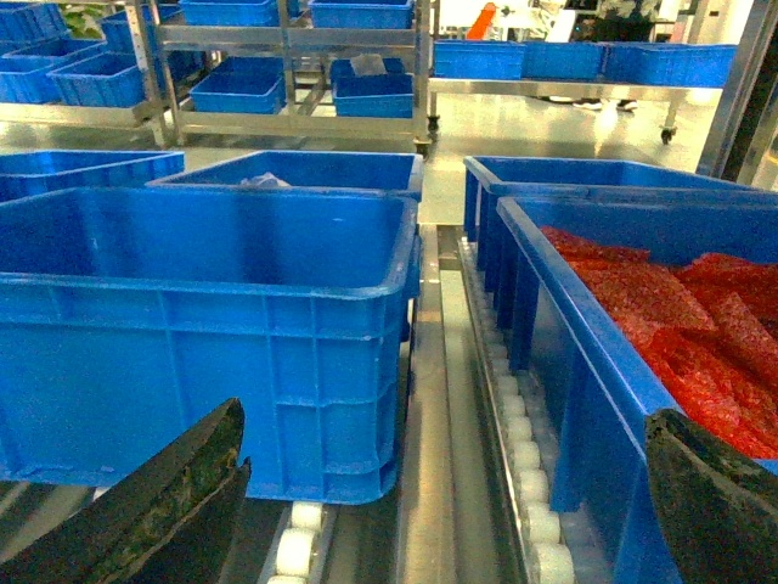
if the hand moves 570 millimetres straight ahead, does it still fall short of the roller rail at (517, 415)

no

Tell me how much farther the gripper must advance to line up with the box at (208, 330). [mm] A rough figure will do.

about 169 millimetres

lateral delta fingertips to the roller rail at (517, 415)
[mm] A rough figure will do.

right 103 millimetres

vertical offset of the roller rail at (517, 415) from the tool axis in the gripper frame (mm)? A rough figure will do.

down 263 millimetres

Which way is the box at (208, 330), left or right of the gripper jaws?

left

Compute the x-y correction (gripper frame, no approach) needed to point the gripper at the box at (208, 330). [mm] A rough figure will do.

left 126 millimetres, then down 93 millimetres

